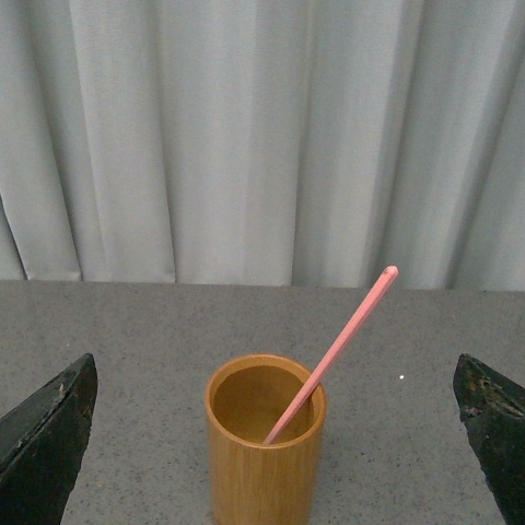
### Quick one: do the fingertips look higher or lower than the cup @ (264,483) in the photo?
Higher.

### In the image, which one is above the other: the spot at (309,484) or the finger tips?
The finger tips.

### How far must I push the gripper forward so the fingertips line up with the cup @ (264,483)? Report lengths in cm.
9.4 centimeters.

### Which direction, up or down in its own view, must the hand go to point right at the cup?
Down.

